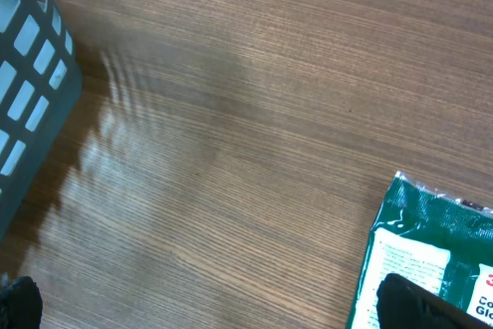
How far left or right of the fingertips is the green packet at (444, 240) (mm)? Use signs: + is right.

172

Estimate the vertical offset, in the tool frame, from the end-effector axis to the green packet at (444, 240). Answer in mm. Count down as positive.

71

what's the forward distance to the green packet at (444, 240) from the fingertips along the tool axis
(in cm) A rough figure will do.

12

